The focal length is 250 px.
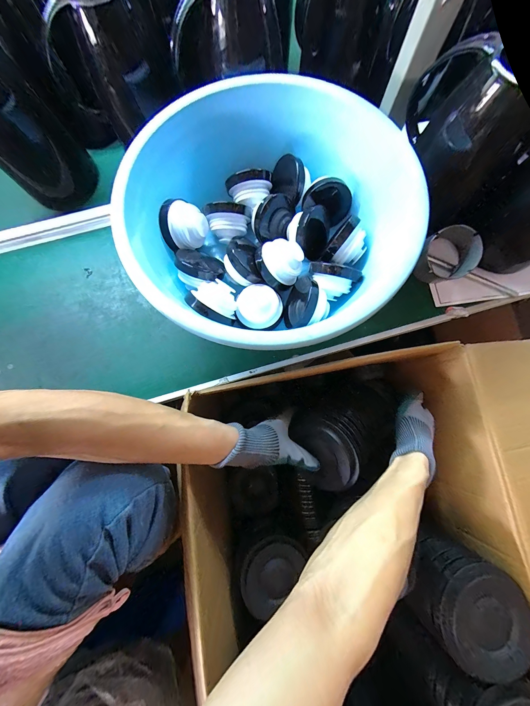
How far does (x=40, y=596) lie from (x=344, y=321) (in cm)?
38.7

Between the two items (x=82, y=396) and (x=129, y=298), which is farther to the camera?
(x=129, y=298)

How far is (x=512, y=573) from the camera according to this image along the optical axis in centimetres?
33.3

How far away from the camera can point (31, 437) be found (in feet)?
0.66

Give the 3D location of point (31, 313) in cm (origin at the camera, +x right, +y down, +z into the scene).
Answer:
(-39.6, -6.6, 41.9)

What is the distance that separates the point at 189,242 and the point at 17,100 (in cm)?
32.6

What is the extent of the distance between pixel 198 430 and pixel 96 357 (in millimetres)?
237

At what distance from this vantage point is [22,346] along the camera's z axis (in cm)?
41.3

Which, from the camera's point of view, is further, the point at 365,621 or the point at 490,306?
the point at 490,306

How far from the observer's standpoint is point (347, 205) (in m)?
0.40

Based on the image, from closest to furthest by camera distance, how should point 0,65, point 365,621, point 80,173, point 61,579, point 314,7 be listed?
point 365,621, point 61,579, point 0,65, point 314,7, point 80,173

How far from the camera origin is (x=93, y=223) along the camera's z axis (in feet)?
1.44

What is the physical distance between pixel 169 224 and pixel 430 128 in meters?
0.37

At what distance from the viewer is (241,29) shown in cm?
33.3

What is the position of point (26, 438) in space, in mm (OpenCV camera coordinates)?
(-192, 69, 200)

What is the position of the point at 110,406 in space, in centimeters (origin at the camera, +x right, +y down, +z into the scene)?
(-14.6, 5.0, 23.3)

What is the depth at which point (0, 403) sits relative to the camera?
193mm

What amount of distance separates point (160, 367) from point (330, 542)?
323 mm

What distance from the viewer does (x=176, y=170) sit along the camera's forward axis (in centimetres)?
37.3

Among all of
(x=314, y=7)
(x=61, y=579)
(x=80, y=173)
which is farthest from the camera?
(x=80, y=173)

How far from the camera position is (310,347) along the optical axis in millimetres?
390

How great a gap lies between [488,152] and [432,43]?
0.16m
